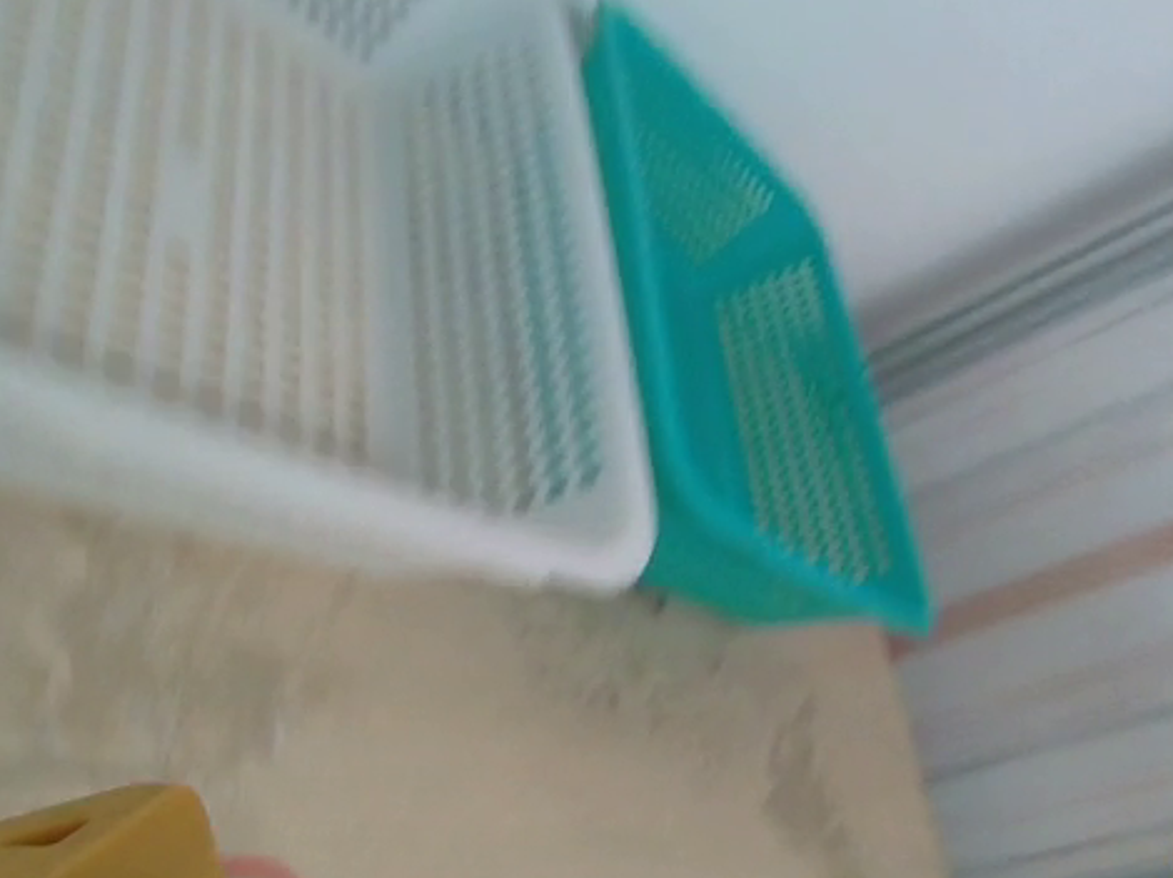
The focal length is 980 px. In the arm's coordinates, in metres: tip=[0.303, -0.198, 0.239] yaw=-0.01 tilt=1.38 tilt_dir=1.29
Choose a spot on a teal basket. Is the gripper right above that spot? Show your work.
Teal basket: at (769, 554)
Where the gripper would land: left of the image
Gap right in the image ≈ 0.216 m
Gap up in the image ≈ 0.232 m
Image right, in the arm's axes = (cos(yaw), sin(yaw)) = (cos(-0.01), sin(-0.01)) = (1.000, -0.010)
Image up, in the arm's axes = (-sin(yaw), cos(yaw)) = (0.010, 1.000)
Move = gap right × image right + gap up × image up = 0.216 × (1.000, -0.010) + 0.232 × (0.010, 1.000) = (0.218, 0.230) m
Target = tip + move = (0.303, -0.198) + (0.218, 0.230) = (0.521, 0.032) m
Distance to move = √(0.218² + 0.230²) = 0.317 m
Lined up (within 0.02 m)? 0.317 ≥ 0.02, so no
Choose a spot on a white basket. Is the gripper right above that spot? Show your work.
White basket: at (253, 268)
Where the gripper would land: left of the image
Gap right in the image ≈ -0.002 m
Gap up in the image ≈ 0.281 m
Image right, in the arm's axes = (cos(yaw), sin(yaw)) = (cos(-0.01), sin(-0.01)) = (1.000, -0.010)
Image up, in the arm's axes = (-sin(yaw), cos(yaw)) = (0.010, 1.000)
Move = gap right × image right + gap up × image up = -0.002 × (1.000, -0.010) + 0.281 × (0.010, 1.000) = (0.001, 0.281) m
Target = tip + move = (0.303, -0.198) + (0.001, 0.281) = (0.304, 0.083) m
Distance to move = √(0.001² + 0.281²) = 0.281 m
Lined up (within 0.02 m)? 0.281 ≥ 0.02, so no
